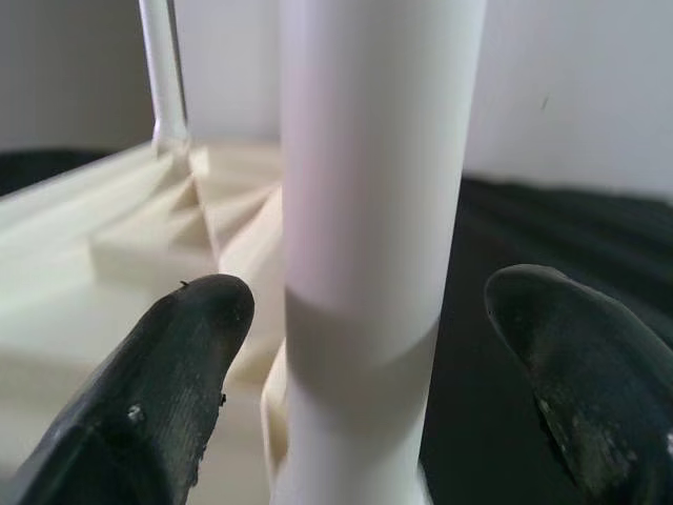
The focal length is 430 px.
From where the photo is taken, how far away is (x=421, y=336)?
0.093m

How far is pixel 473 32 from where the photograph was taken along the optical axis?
0.244 ft

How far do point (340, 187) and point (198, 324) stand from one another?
36 millimetres

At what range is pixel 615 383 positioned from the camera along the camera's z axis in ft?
0.205

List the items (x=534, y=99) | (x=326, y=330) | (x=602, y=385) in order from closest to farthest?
(x=602, y=385) → (x=326, y=330) → (x=534, y=99)

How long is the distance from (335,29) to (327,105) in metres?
0.012

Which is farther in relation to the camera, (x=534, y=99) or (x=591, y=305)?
(x=534, y=99)

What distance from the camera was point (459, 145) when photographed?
0.084m

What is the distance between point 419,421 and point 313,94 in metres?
0.079

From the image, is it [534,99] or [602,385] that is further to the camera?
[534,99]

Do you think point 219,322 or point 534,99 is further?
point 534,99

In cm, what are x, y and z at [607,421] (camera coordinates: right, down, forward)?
(4.0, 2.6, 6.3)

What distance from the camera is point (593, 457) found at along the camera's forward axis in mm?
65

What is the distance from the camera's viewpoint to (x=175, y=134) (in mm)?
577

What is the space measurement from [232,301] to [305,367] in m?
0.023

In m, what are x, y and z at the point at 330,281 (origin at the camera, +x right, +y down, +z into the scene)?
(-0.001, 0.007, 0.086)

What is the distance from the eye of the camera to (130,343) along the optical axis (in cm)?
6.8

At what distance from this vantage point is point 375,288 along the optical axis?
0.280 ft

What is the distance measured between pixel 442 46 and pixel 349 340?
5.7 cm

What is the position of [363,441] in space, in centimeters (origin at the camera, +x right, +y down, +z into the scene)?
(0.6, 4.4, 9.6)

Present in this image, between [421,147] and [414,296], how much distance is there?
0.031 m

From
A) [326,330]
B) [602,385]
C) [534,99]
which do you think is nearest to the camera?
[602,385]

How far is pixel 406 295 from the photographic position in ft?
0.288
